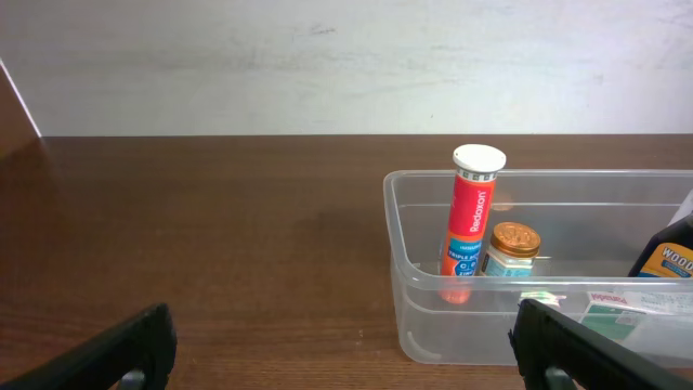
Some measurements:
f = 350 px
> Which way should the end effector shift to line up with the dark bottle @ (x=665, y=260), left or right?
right
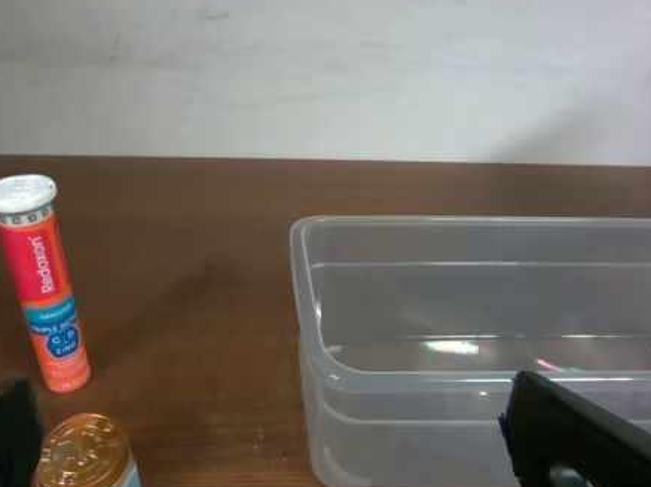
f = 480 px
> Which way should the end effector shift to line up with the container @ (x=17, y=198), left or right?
left
